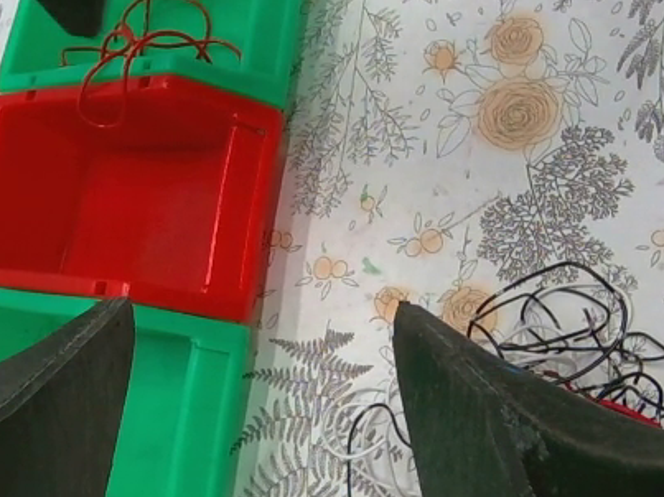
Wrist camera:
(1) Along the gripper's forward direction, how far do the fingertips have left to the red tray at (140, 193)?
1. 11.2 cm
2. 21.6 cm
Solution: 2
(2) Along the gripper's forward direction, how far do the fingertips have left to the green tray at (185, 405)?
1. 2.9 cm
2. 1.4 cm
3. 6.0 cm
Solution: 3
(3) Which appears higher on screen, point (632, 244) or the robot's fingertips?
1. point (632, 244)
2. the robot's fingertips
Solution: 1
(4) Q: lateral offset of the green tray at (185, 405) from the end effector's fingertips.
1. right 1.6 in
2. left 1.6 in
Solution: 2
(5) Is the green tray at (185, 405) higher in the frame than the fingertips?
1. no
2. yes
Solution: 1
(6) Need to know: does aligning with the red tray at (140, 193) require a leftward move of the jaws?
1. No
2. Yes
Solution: 2
